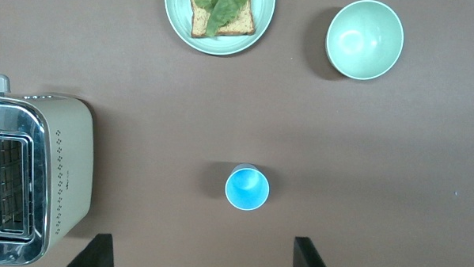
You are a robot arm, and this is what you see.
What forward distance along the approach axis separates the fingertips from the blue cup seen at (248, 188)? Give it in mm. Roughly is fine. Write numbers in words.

four hundred thirty-two millimetres

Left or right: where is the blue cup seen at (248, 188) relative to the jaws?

right

